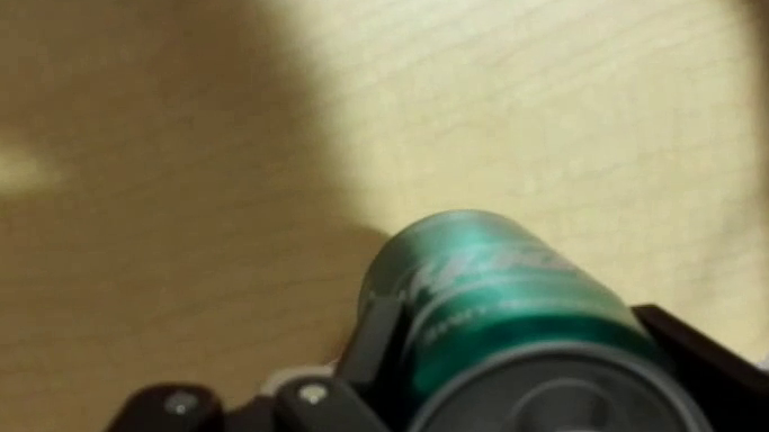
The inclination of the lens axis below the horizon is 73°.
